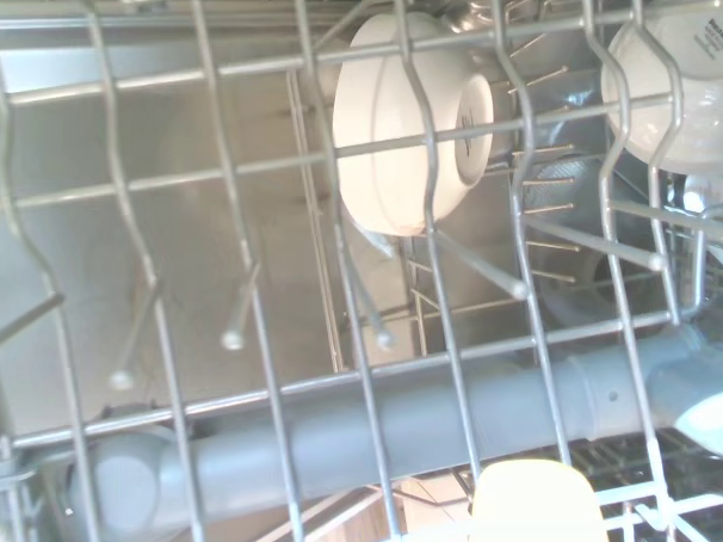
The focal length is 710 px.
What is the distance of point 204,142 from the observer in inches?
19.79

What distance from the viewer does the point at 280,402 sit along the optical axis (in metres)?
0.244

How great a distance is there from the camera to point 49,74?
0.431m

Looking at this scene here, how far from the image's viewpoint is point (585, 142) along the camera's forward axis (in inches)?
25.18

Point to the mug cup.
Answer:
[538,511]

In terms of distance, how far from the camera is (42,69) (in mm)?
428

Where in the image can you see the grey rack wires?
[255, 284]

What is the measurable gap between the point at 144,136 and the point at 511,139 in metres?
0.305

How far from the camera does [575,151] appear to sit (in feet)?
2.094

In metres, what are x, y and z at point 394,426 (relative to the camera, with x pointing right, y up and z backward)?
(0.011, -0.054, -0.250)

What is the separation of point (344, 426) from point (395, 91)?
0.850 feet

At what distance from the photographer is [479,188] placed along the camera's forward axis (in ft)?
2.032

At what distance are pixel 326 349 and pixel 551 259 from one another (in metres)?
0.227

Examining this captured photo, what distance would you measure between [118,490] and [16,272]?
0.257m

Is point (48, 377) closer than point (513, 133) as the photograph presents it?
Yes

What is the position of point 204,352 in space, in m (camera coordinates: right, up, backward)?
(-0.115, -0.060, -0.529)

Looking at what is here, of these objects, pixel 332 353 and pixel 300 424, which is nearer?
pixel 300 424

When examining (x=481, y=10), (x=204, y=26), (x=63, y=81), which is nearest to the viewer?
(x=204, y=26)

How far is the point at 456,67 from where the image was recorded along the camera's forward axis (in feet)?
1.523
